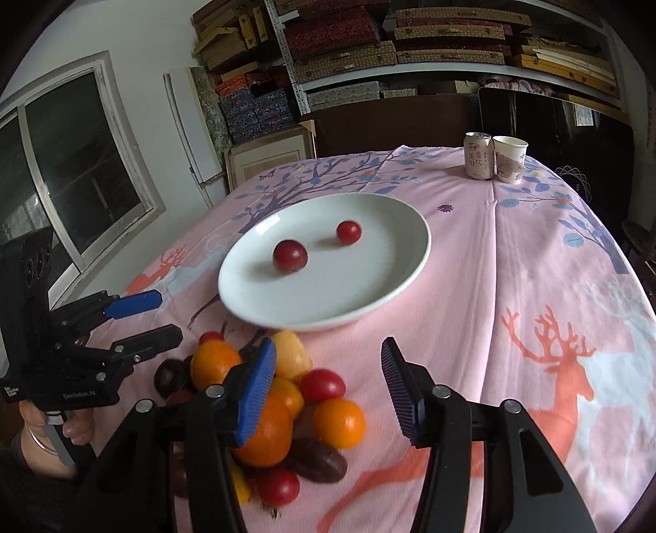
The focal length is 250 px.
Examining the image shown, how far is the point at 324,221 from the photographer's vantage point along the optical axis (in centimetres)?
38.1

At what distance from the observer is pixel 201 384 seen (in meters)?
0.156

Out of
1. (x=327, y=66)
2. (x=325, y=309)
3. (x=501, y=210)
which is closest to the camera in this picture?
(x=325, y=309)

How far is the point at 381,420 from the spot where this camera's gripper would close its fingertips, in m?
0.079

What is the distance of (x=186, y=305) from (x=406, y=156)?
1.982ft

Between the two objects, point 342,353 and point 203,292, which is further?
point 203,292

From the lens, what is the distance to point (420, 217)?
0.282 meters

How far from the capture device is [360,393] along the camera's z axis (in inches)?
7.10

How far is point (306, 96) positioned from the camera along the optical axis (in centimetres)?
113.3

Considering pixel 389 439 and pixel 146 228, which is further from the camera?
pixel 146 228

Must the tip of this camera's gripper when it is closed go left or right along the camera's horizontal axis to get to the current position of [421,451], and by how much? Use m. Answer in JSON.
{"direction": "right", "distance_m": 0.059}

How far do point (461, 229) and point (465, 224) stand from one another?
0.016m

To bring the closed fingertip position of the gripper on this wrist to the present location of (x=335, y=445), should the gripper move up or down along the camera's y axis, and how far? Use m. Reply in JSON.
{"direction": "down", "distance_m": 0.068}

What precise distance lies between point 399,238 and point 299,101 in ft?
4.233

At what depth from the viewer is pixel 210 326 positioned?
0.282 metres

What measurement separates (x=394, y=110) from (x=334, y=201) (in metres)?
0.987

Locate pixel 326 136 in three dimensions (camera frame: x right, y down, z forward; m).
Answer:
(-0.018, -0.774, 1.210)

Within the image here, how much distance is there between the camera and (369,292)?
25.4 centimetres

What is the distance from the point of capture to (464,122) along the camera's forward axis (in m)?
0.891

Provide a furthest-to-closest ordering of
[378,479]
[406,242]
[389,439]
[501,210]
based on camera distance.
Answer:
[501,210], [406,242], [389,439], [378,479]

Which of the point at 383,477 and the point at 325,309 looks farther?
the point at 325,309

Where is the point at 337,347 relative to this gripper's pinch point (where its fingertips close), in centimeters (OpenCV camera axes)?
(0.5, 2.4, 9.1)

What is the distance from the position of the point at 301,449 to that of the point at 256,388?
73 mm

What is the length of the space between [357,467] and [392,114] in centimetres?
132.3

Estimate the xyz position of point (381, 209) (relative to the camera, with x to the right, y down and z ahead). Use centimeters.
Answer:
(7.2, -9.9, 34.3)

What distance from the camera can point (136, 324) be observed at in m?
0.313

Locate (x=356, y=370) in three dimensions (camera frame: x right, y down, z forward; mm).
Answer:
(21, 75, 197)
